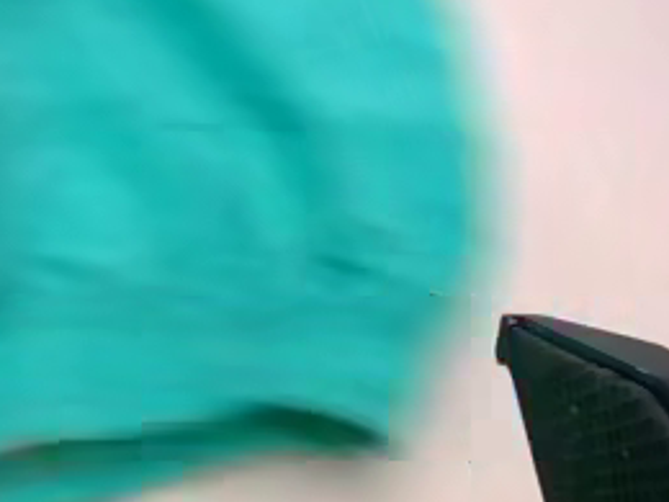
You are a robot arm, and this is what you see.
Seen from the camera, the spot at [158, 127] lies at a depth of 253 mm.
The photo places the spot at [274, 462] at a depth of 239 mm.
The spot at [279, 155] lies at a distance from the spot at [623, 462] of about 192 mm.
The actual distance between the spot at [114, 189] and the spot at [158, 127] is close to 24 mm.
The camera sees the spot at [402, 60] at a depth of 308 mm.
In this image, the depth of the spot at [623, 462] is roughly 86 mm.
